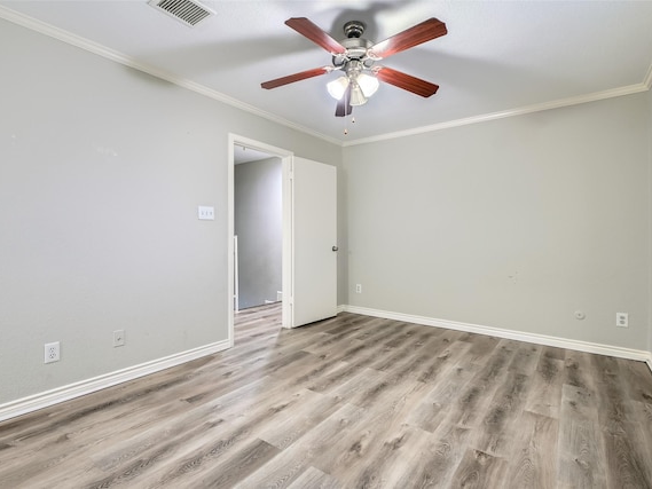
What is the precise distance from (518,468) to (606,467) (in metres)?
0.41

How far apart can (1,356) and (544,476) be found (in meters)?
2.92

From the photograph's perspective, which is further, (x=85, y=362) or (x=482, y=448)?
(x=85, y=362)

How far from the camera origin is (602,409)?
2.05 m

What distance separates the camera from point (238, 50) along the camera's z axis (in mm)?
2307

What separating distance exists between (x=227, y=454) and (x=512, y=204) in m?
3.35

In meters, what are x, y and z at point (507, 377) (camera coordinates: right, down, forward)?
(1.39, 1.02, 2.52)

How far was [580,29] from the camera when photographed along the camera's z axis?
2028 mm

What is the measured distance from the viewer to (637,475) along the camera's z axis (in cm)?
148

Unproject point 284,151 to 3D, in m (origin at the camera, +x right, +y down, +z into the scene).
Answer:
(-0.48, -1.06, 3.75)

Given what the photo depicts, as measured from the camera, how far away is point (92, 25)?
202cm

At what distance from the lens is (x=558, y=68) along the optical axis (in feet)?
8.22

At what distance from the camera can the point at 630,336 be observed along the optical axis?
114 inches

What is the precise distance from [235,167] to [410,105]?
4.04 meters

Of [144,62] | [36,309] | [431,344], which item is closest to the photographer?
[36,309]

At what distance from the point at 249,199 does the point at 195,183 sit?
3260mm

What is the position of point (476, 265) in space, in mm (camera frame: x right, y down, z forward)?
(1664, 230, 3640)

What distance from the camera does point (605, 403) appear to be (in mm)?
2120

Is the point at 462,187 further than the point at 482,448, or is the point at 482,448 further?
the point at 462,187

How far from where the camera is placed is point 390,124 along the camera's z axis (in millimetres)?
3796

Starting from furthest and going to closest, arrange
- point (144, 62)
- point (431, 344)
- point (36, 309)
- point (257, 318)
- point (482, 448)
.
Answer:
point (257, 318) > point (431, 344) > point (144, 62) > point (36, 309) > point (482, 448)

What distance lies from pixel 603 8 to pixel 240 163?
17.6ft

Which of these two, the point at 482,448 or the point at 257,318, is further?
the point at 257,318
